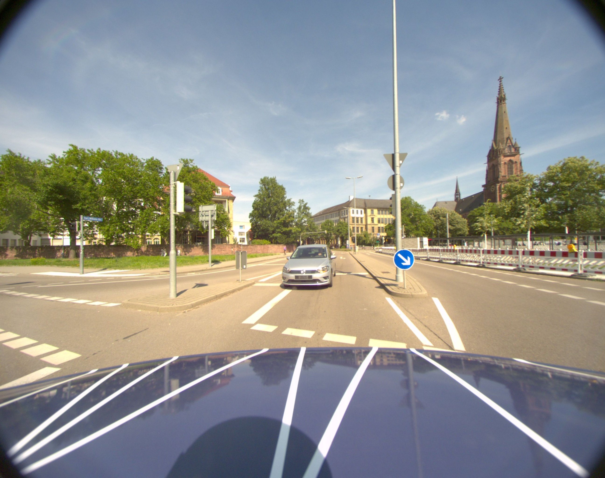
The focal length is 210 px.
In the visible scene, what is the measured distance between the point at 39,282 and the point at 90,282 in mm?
2417

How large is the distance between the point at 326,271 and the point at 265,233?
7254cm

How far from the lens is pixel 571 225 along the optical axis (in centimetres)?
4740

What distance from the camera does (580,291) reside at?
672 centimetres

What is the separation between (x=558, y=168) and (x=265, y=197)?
68766 millimetres

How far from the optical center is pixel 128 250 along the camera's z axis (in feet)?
128

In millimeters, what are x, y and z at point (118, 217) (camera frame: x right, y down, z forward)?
(-33302, -4212, 38218)

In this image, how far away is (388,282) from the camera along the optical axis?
7.76 m

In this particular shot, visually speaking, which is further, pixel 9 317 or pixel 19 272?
pixel 19 272

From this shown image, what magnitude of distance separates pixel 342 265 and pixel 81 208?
26790 mm

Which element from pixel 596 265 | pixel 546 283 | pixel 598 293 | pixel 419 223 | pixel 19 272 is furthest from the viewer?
pixel 419 223

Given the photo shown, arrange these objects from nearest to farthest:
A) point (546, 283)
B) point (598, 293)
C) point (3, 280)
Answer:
point (598, 293) → point (546, 283) → point (3, 280)

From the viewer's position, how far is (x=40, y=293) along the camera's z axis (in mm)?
8033

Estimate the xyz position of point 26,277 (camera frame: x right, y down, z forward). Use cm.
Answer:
(-1584, 205, 1213)

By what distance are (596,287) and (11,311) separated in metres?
18.8

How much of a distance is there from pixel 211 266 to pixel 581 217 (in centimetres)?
7123

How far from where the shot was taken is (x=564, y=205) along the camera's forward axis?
4692 centimetres

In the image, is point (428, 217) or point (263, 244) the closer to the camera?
point (263, 244)

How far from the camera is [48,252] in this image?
3588 cm

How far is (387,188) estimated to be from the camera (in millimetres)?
7506

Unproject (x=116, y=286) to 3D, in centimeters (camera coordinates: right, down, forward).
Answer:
(-846, 203, 959)

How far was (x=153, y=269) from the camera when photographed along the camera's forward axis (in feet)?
50.8

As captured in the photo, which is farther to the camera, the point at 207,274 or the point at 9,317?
the point at 207,274
